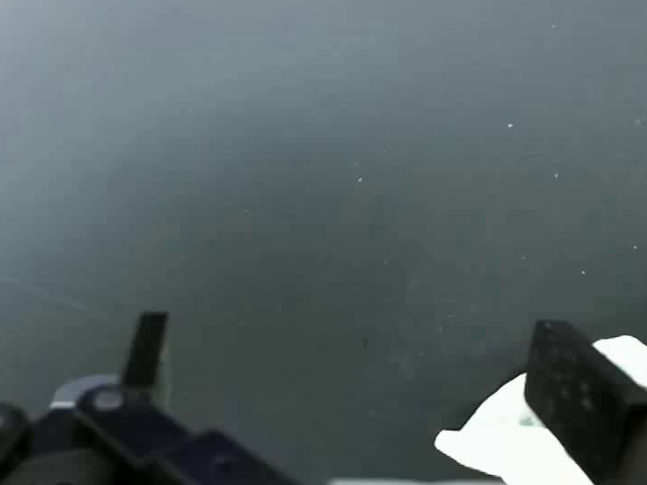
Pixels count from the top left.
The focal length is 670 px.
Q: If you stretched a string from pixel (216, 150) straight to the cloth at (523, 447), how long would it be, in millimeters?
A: 382 millimeters
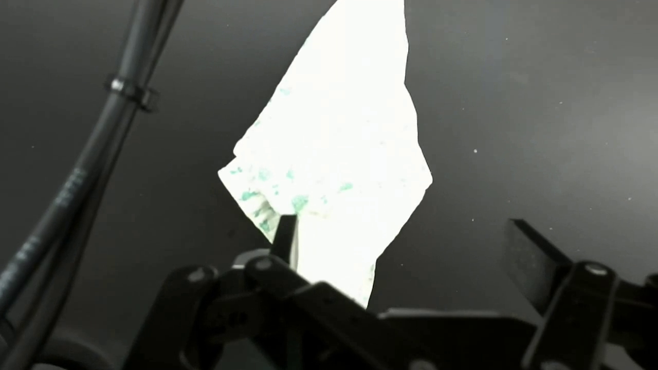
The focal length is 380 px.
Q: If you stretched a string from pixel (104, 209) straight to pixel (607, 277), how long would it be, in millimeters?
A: 334 millimeters
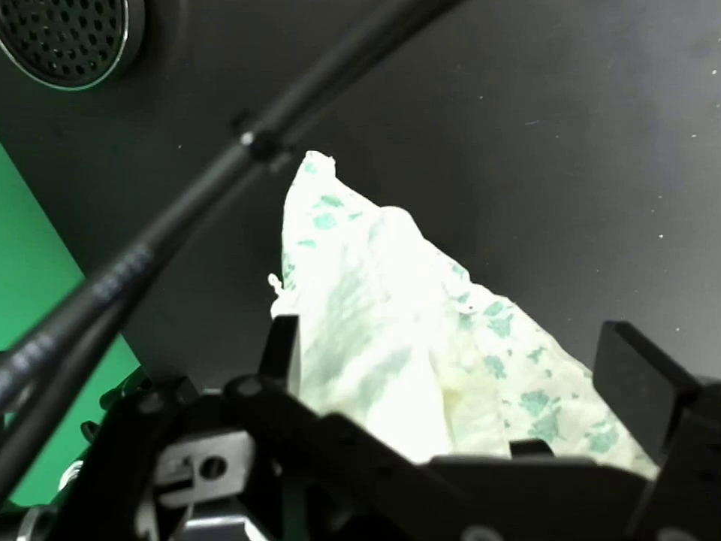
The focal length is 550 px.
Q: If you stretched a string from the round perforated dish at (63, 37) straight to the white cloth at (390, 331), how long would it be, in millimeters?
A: 243 millimeters
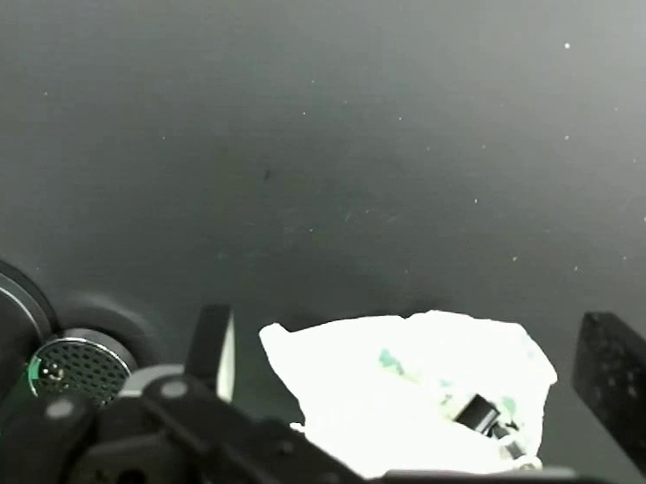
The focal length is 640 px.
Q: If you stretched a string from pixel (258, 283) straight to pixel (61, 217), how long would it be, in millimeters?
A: 161 millimeters
